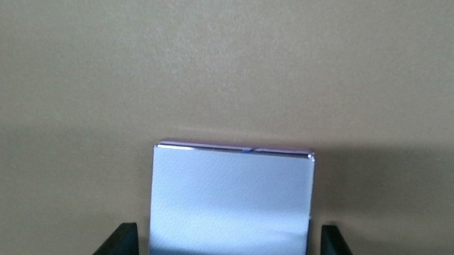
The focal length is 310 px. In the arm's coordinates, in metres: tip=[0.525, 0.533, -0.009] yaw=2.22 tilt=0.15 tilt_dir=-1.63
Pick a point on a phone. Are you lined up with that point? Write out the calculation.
Phone: pixel (229, 227)
Spot straight below the gripper: (232, 232)
Offset right in the image ≈ 0.003 m
Offset up in the image ≈ 0.013 m
Image right, in the arm's axes = (cos(yaw), sin(yaw)) = (cos(2.22), sin(2.22)) = (-0.605, 0.797)
Image up, in the arm's axes = (-sin(yaw), cos(yaw)) = (-0.797, -0.605)
Move = offset right * image right + offset up * image up = 0.003 * (-0.605, 0.797) + 0.013 * (-0.797, -0.605) = (-0.012, -0.005) m
Goal = tip + move = (0.525, 0.533) + (-0.012, -0.005) = (0.513, 0.528) m
Distance to move = sqrt((-0.012)^2 + (-0.005)^2) = 0.013 m
Lined up (within 0.02 m)? 0.013 < 0.02, so yes
